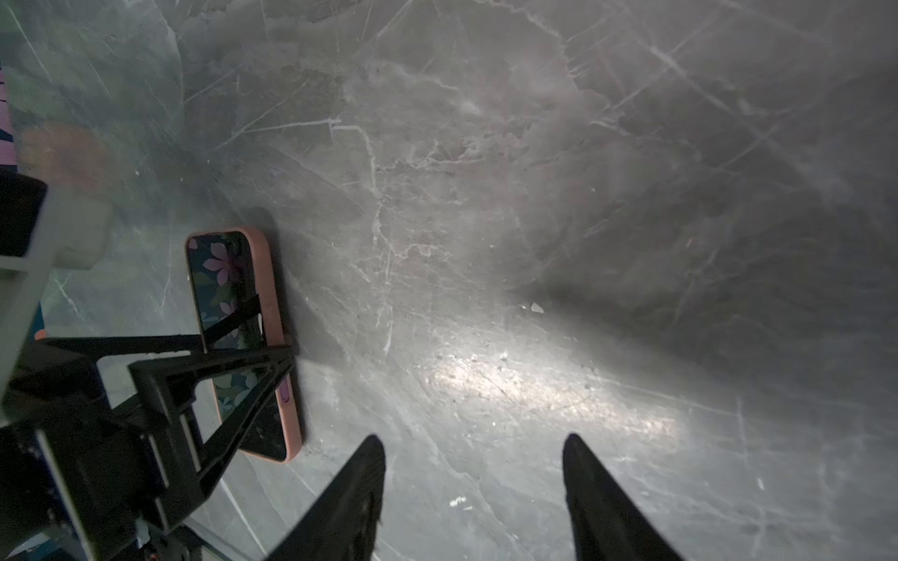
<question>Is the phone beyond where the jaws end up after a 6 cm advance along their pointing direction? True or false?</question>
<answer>true</answer>
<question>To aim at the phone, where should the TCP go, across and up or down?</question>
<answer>left: 15.3 cm, up: 0.5 cm</answer>
